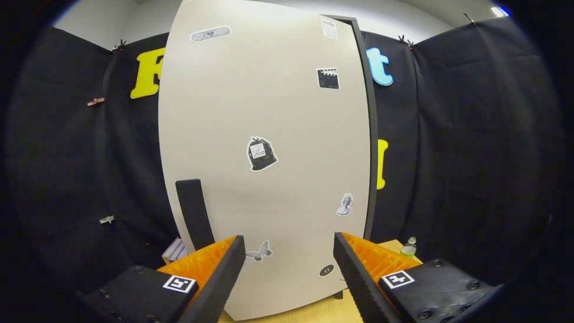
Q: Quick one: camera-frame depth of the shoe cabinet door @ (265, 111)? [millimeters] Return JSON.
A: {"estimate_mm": 275}
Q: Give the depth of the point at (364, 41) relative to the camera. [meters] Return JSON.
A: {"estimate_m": 0.841}
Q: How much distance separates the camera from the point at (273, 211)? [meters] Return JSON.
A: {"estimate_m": 0.299}
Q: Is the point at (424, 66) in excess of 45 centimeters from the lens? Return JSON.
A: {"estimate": true}
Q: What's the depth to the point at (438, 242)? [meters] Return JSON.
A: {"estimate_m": 0.784}
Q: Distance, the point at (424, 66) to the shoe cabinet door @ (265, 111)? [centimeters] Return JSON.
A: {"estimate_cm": 119.7}
